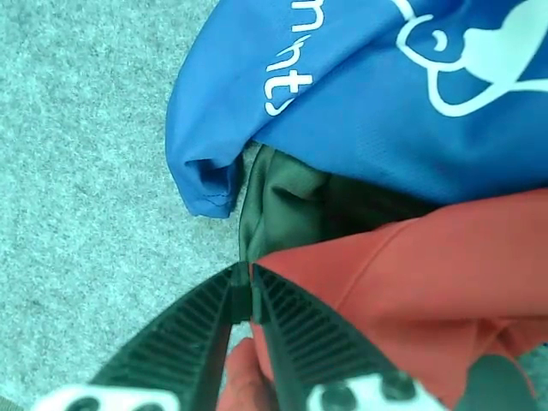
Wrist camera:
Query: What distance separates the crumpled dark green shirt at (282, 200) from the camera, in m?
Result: 0.160
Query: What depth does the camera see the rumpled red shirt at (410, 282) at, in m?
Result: 0.107
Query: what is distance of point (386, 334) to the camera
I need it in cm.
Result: 11.2
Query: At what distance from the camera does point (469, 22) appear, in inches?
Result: 5.2
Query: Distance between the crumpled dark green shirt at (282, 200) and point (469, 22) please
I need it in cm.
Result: 9.1
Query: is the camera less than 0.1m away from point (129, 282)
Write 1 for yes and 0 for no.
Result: 0
